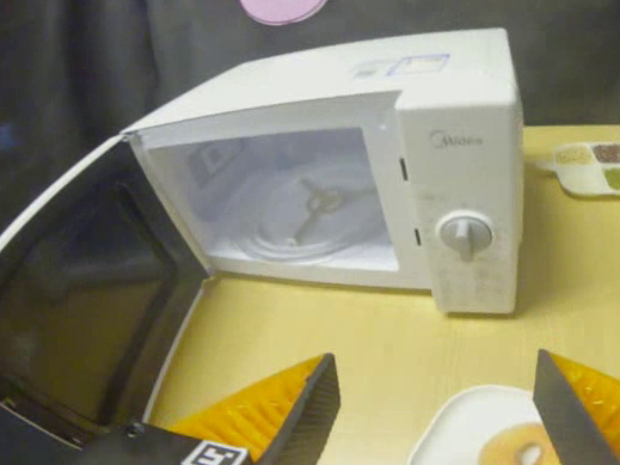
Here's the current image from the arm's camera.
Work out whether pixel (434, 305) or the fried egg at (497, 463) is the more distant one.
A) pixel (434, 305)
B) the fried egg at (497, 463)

A

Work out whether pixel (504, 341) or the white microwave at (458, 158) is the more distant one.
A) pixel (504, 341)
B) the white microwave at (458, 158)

A

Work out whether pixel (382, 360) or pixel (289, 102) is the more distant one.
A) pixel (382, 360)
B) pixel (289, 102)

A

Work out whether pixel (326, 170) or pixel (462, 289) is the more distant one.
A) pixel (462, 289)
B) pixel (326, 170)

B

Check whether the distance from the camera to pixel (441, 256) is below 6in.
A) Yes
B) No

B

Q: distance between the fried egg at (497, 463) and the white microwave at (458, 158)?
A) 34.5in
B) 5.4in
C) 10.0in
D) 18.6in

C

